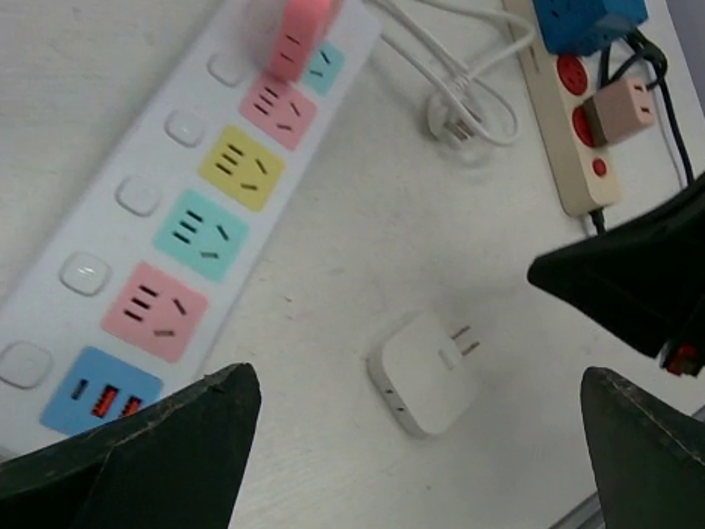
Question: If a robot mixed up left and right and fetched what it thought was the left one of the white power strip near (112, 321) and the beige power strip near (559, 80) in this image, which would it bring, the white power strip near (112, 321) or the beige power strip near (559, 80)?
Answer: the beige power strip

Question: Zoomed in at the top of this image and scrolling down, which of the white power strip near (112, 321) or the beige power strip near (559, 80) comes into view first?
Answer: the beige power strip

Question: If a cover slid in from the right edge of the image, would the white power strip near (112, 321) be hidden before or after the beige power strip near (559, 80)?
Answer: after

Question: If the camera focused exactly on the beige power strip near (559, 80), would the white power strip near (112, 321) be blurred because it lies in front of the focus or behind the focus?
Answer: in front of the focus

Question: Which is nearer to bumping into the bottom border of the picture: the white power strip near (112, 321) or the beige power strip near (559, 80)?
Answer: the white power strip

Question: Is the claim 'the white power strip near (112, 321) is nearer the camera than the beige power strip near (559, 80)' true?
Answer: yes

